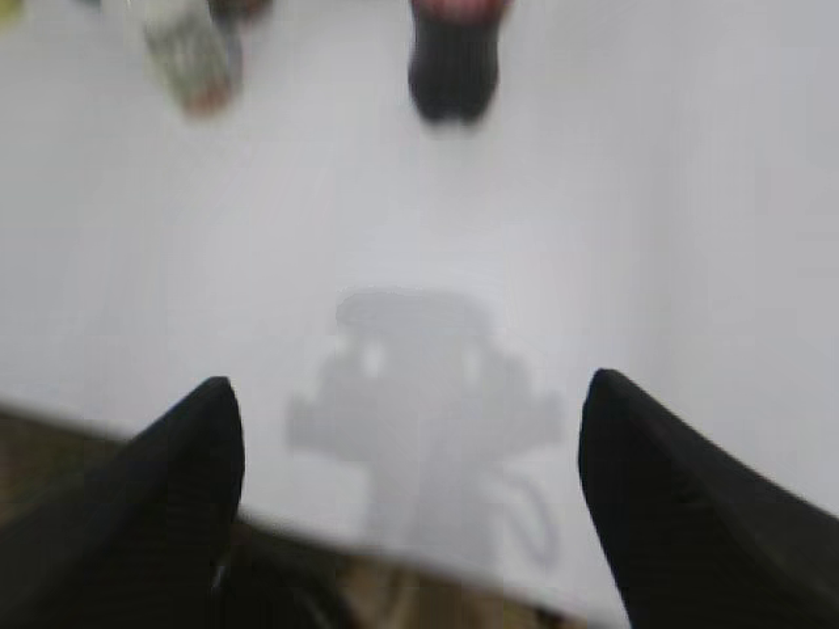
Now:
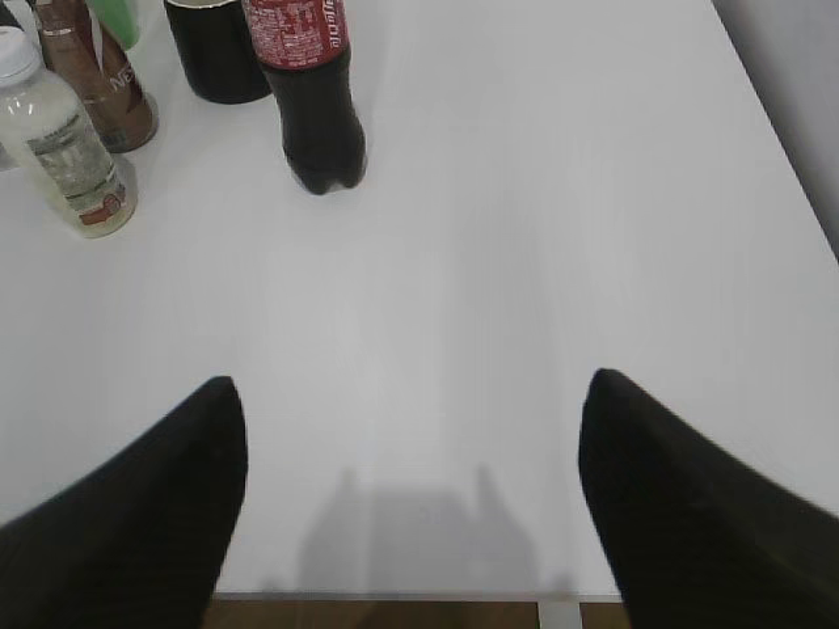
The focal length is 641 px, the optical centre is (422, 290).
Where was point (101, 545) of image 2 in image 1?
on the gripper
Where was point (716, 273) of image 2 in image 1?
out of view
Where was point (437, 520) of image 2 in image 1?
out of view
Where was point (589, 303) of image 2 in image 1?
hidden
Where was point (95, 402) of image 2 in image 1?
hidden
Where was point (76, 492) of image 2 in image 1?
on the gripper
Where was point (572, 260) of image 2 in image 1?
hidden
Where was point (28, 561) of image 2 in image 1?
on the gripper
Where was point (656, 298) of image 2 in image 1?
hidden
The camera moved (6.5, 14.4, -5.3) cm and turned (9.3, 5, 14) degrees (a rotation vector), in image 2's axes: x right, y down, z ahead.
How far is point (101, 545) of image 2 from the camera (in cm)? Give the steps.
Same point in image 1: it moves with the camera, so can't triangulate
Depth ≈ 7.1 cm
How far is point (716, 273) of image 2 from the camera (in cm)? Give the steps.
Same point in image 1: out of view, so can't triangulate
Depth ≈ 43.0 cm
